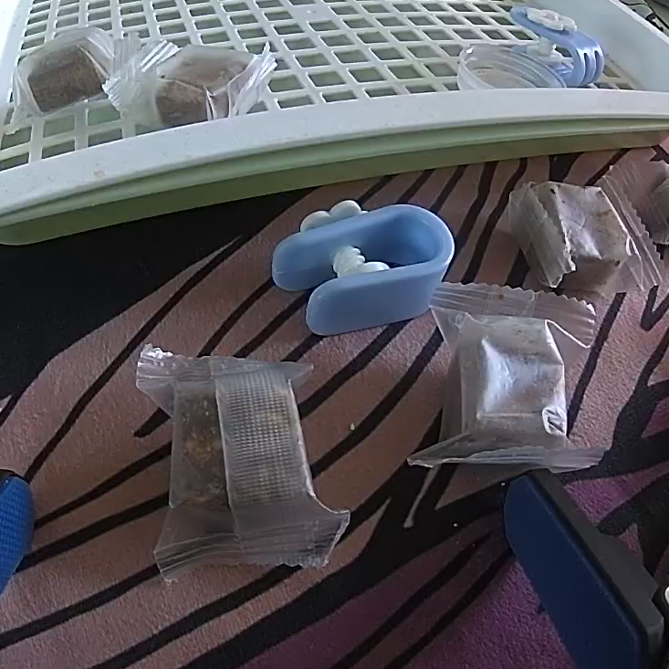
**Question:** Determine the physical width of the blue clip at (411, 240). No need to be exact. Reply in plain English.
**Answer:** That'd be about 0.03 m.

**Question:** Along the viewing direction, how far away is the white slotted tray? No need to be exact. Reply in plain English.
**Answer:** 0.24 m or so.

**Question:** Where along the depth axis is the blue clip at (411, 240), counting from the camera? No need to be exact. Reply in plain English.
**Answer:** Looks like 0.14 m.

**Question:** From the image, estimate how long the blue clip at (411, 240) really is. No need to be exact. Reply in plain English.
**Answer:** I'd say 0.04 m.

